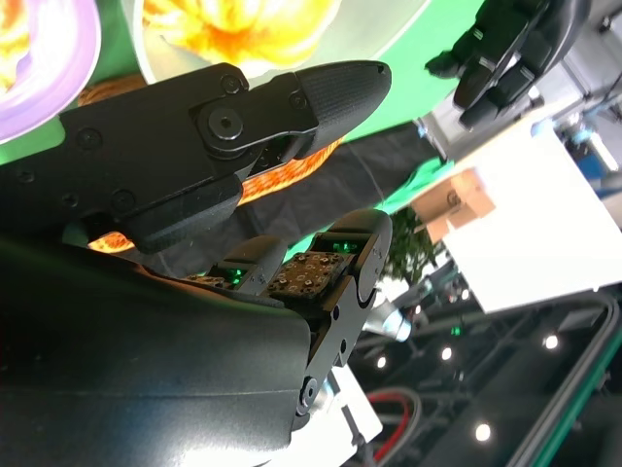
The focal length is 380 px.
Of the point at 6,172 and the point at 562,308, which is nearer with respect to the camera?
the point at 6,172

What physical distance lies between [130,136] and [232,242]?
0.80 metres

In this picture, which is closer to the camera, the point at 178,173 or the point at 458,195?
the point at 178,173

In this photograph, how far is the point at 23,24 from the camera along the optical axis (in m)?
0.20

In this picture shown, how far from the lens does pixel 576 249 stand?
1.71m

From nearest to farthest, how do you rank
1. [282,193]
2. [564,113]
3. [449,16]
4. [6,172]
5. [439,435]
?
[6,172] → [449,16] → [282,193] → [564,113] → [439,435]

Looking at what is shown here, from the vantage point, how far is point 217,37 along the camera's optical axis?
0.20m

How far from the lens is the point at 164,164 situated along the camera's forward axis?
0.07m

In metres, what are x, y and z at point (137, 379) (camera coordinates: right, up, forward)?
(-0.025, -0.020, 0.052)

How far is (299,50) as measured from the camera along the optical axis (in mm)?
203

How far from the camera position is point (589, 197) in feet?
5.24

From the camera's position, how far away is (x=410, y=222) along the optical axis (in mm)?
2992

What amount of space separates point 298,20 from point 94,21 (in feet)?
0.43

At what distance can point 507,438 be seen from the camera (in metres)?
2.25

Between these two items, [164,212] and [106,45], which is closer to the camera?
[164,212]

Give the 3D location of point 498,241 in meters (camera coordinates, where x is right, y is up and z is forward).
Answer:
(0.929, -0.048, 1.940)

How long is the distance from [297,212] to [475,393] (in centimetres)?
251.6

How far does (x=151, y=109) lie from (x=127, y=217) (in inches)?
0.86

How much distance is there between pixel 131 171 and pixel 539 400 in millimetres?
2939

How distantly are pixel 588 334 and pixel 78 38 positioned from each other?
3.37m

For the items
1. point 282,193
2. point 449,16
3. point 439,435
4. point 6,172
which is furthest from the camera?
point 439,435

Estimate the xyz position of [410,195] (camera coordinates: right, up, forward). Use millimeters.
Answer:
(278, 112, 1134)

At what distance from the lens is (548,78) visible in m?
1.50
